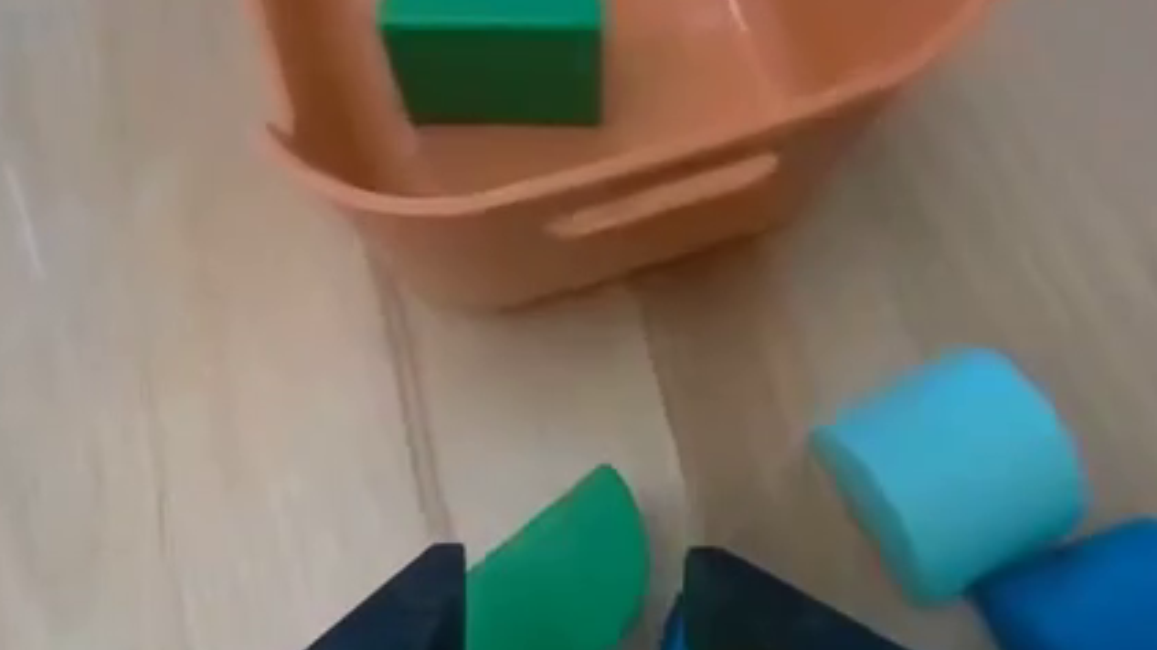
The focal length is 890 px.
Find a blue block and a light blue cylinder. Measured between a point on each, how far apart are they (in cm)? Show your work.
Blue block: at (1144, 640), depth ≈ 12.9 cm
Light blue cylinder: at (950, 470), depth ≈ 13.9 cm
Difference across the image ≈ 3.5 cm
Depth difference = 13.9 − 12.9 = 1.0 cm
Distance = √(difference across the image² + depth difference²) = √(3.5² + 1.0²) = 3.6 cm
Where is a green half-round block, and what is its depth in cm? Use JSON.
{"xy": [549, 580], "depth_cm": 12.8}
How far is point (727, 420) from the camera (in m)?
0.162
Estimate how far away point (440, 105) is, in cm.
17.1
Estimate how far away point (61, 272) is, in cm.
18.0
